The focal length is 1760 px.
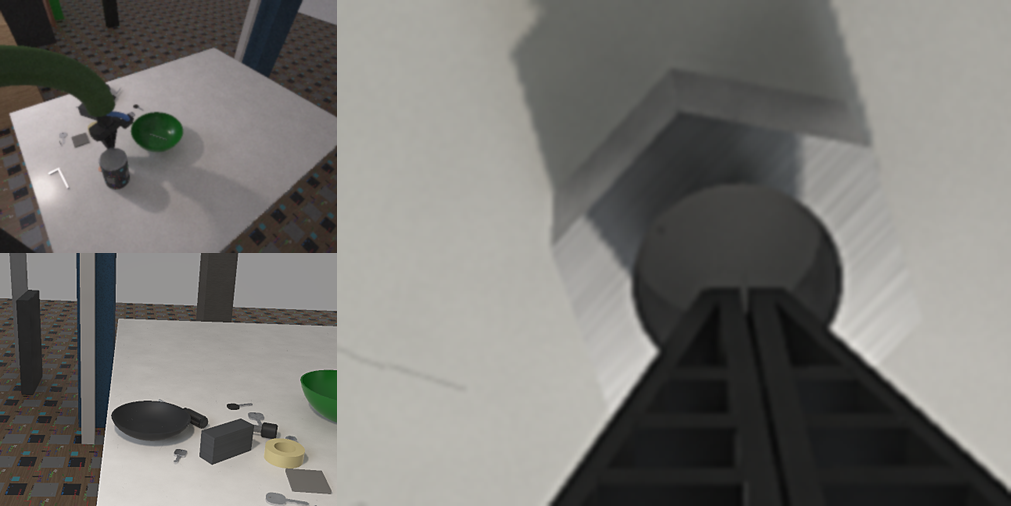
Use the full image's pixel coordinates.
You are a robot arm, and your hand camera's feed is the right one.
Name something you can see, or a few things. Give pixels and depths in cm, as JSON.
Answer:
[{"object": "nut", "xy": [711, 149], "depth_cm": 16.7}]

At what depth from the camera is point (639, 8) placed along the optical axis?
7.04 inches

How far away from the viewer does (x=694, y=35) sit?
0.591ft

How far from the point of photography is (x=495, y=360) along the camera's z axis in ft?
0.628

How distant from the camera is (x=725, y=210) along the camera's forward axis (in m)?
0.187
